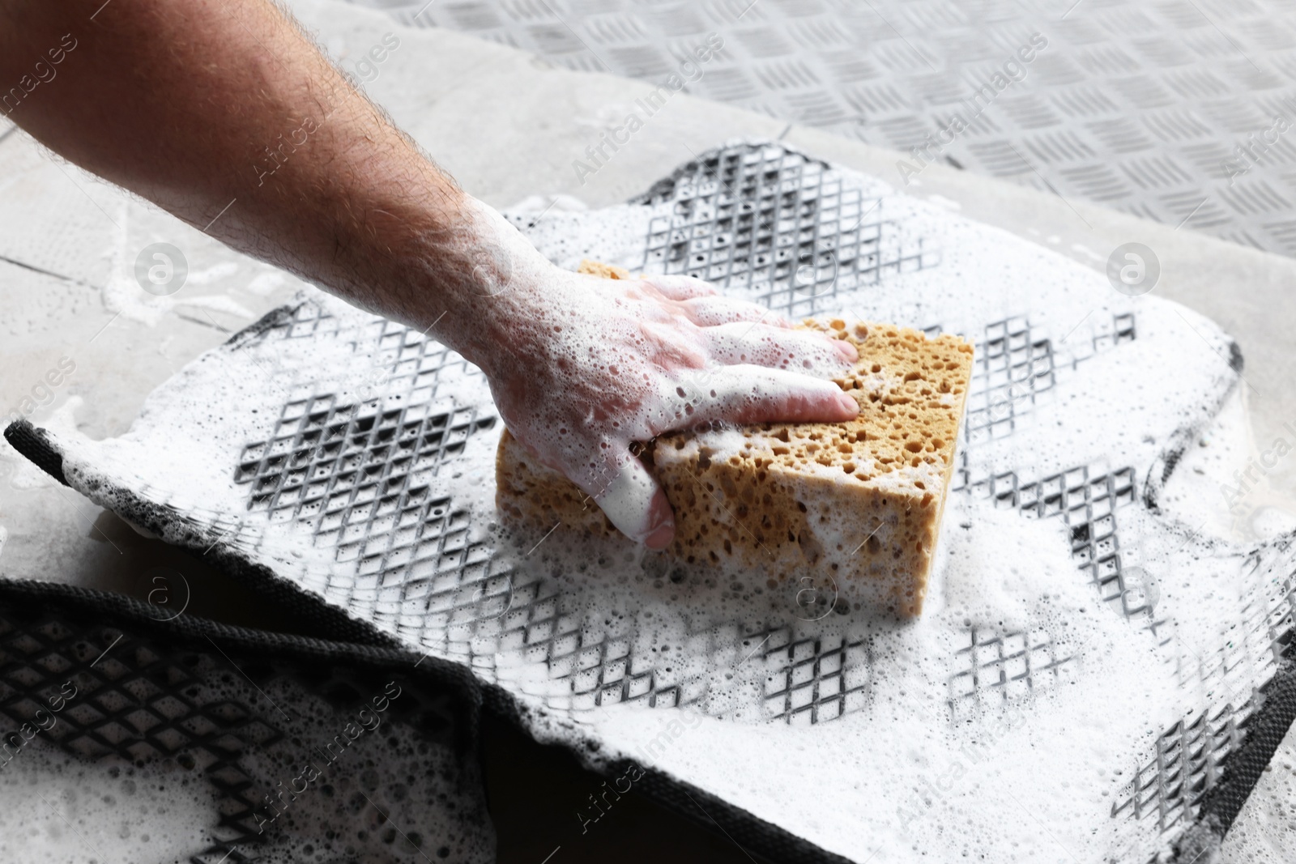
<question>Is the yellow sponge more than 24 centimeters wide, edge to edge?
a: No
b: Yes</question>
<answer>a</answer>
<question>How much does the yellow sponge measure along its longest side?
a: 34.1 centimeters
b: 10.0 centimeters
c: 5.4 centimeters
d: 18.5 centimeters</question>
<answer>d</answer>
